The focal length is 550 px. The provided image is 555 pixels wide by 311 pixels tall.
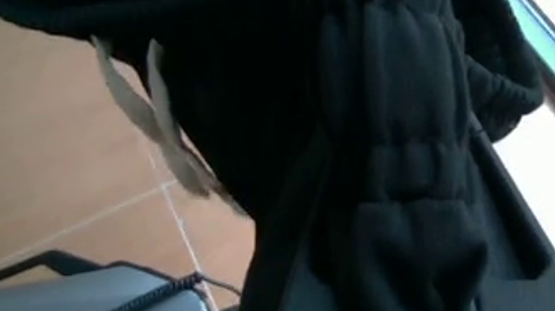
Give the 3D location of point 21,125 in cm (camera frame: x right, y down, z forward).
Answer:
(-60.2, -7.5, 139.2)

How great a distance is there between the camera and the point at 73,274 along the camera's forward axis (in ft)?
3.257

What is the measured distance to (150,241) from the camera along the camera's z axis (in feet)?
4.070

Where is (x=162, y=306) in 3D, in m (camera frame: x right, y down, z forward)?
(-0.184, 0.248, 0.937)

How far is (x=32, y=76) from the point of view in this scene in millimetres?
1445

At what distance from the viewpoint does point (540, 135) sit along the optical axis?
1.231 meters

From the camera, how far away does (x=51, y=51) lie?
4.835 feet

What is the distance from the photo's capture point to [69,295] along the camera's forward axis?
0.959 m

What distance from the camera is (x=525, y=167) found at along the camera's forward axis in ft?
3.952

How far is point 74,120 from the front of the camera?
138.2 cm

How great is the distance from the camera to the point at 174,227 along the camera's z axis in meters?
1.250
